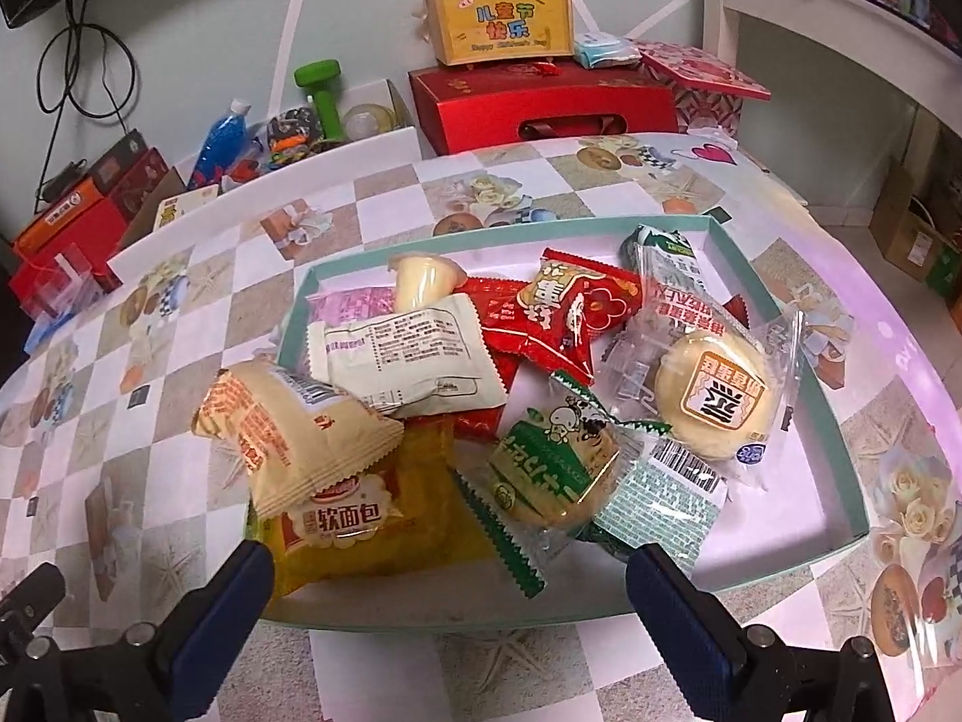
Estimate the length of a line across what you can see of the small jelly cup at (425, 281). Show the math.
Physical size: about 4.4 cm
Edge pixels: (394, 284), (467, 278)
Size in the image = sqrt((467 - 394)^2 + (284 - 278)^2) = 73 px
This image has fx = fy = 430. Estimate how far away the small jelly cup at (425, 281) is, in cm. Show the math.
Distance = focal length * physical size / size in the image = 430 * 4.4 / 73 = 25.9 cm
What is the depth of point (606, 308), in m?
0.191
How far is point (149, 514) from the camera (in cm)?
23.0
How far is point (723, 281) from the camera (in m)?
0.236
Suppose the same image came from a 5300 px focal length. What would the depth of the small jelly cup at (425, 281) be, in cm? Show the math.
Distance = focal length * physical size / size in the image = 5300 * 4.4 / 73 = 319.5 cm
